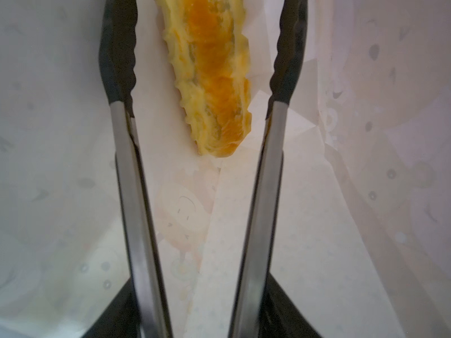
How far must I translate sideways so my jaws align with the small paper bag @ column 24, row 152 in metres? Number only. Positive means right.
-0.106
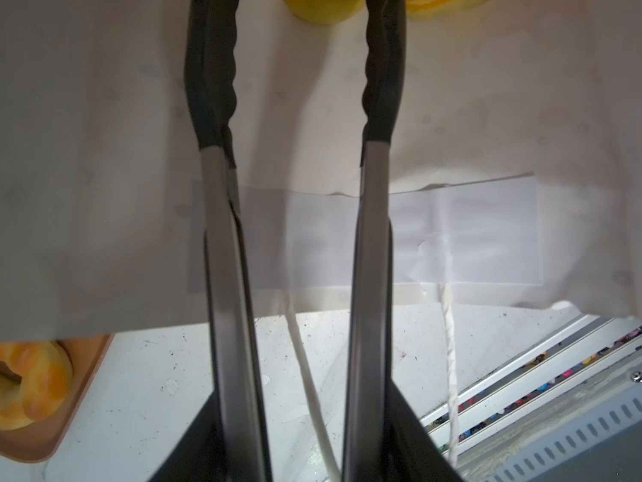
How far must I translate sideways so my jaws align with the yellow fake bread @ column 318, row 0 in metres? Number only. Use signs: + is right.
0.009
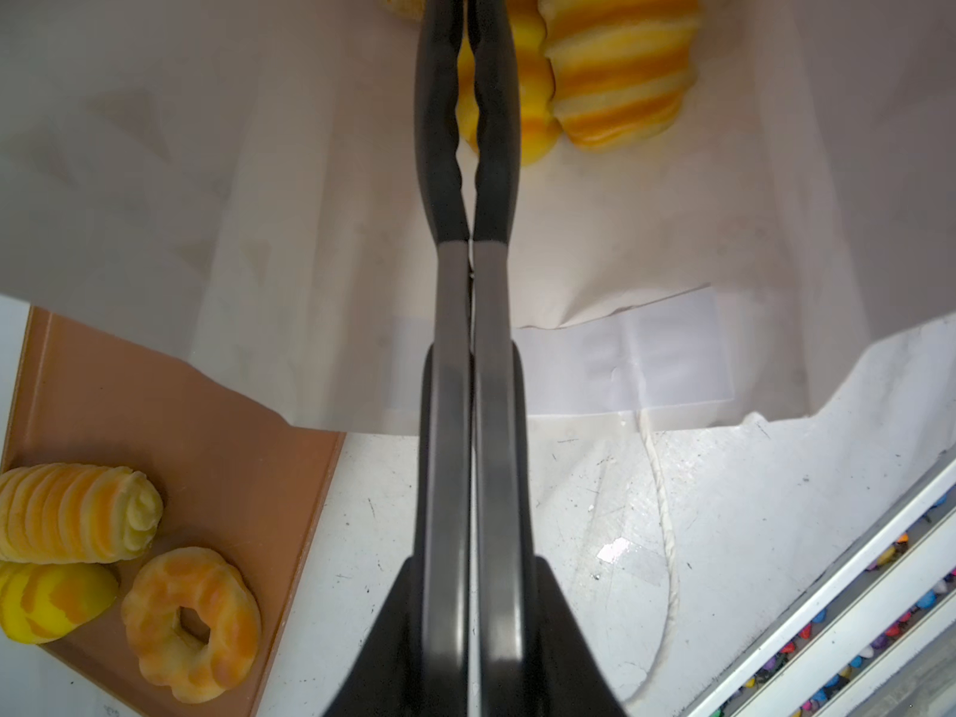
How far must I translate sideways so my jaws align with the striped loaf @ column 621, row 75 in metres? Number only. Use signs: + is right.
0.069
